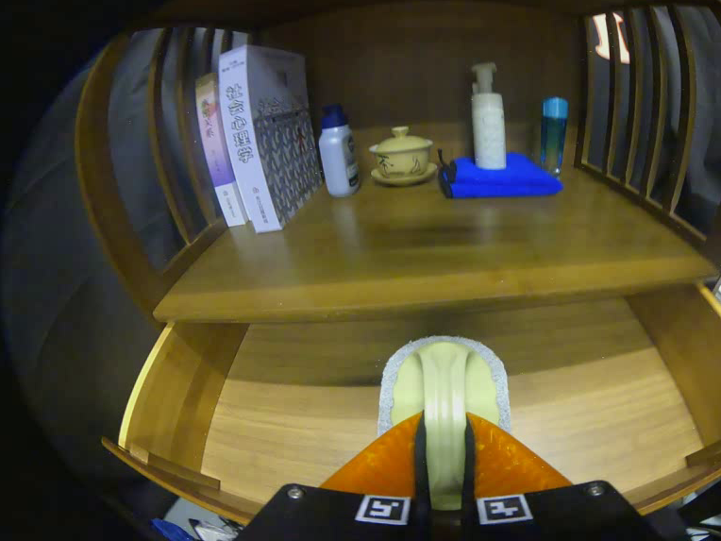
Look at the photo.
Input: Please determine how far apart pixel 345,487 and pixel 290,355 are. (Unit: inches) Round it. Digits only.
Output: 11
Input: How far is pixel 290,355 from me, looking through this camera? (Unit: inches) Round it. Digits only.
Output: 13
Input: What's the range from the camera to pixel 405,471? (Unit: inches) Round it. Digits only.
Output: 3
